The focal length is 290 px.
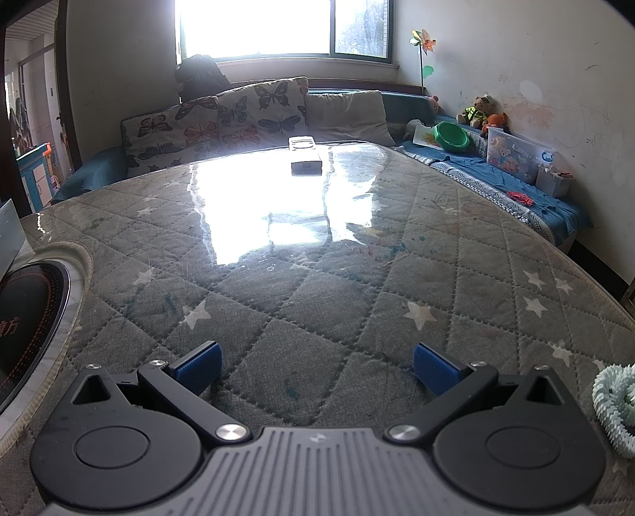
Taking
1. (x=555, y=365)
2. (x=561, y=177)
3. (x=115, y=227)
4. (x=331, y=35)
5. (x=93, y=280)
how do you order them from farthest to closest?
(x=331, y=35) → (x=561, y=177) → (x=115, y=227) → (x=93, y=280) → (x=555, y=365)

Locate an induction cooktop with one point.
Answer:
[28, 318]

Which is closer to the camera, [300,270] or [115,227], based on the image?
[300,270]

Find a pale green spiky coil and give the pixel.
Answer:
(615, 405)

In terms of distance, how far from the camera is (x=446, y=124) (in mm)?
1741

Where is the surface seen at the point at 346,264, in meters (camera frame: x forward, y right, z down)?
(0.234, 0.024, -0.007)

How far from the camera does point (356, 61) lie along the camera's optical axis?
228.2cm

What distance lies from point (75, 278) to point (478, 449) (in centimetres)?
32.2

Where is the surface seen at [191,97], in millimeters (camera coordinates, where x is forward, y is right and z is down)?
(1462, -763, -1076)

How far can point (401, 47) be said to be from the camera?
223.7 centimetres

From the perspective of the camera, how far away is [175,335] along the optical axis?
17.3cm

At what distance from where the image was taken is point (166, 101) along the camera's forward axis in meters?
1.488

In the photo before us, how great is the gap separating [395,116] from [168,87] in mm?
1615

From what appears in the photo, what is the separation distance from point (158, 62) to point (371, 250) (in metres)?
2.009

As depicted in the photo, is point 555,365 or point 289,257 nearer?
point 555,365

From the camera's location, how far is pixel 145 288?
0.685ft

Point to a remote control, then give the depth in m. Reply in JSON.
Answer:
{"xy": [304, 153], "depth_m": 0.444}

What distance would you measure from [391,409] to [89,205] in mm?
484

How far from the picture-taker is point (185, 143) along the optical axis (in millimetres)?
1446

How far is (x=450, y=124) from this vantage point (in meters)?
1.729
